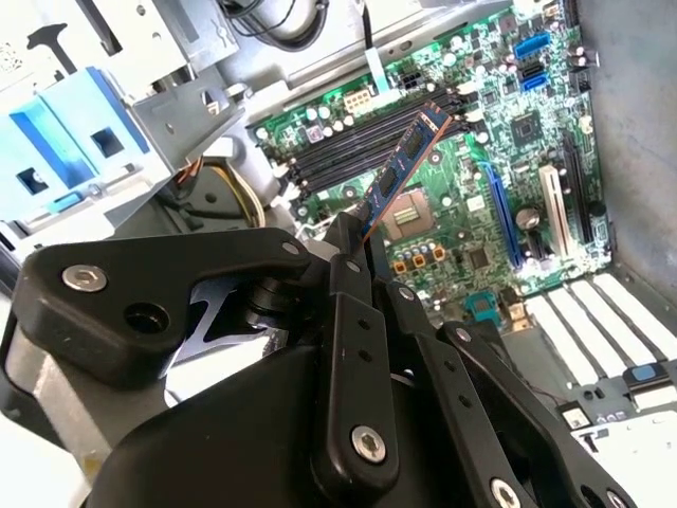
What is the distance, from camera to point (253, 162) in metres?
0.350

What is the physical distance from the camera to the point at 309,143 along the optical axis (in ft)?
1.085

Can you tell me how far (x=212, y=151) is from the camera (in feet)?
1.011

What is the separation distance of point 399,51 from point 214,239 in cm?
26.4

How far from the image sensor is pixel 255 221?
36.2 cm

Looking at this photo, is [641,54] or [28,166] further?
[641,54]

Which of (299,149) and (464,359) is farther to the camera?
(299,149)

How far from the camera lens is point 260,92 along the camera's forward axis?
0.318 meters

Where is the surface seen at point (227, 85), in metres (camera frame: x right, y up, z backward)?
(-0.084, 0.128, -0.318)

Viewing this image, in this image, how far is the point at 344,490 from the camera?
5.8 centimetres

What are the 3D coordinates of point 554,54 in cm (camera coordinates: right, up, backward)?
(15.7, 14.3, -29.8)

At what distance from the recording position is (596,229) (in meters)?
0.365

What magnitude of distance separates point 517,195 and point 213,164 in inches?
9.98

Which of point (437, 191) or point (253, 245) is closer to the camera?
point (253, 245)

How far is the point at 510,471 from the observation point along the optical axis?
0.069 m

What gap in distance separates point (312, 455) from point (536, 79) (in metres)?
0.322

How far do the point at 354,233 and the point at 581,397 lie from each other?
256mm

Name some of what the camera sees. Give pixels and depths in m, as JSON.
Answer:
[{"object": "ram", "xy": [407, 163], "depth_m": 0.138}]
